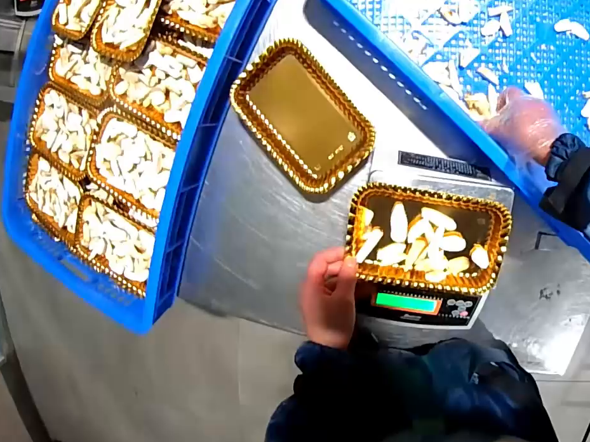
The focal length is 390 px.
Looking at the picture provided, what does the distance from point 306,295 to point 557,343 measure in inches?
18.73

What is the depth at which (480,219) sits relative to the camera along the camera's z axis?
43.9 cm

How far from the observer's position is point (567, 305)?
1.739 ft

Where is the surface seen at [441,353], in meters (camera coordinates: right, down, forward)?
(0.194, 0.190, 0.499)

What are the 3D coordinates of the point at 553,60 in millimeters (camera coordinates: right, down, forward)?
(357, -237, 436)

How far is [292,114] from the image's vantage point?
1.655 feet

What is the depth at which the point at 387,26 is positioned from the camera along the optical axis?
483 millimetres

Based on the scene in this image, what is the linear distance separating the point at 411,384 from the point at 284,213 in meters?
0.298

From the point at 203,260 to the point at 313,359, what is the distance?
11.95 inches

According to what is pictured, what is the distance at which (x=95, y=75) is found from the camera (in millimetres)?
555

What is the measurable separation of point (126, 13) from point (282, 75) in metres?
0.279

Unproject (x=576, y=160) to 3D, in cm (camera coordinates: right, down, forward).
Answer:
(26.8, -5.8, 30.2)

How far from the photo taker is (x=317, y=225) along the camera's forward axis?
0.578 metres

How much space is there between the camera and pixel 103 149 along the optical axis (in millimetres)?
576

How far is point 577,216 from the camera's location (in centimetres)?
29.4

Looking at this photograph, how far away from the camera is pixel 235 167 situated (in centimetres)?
58.1
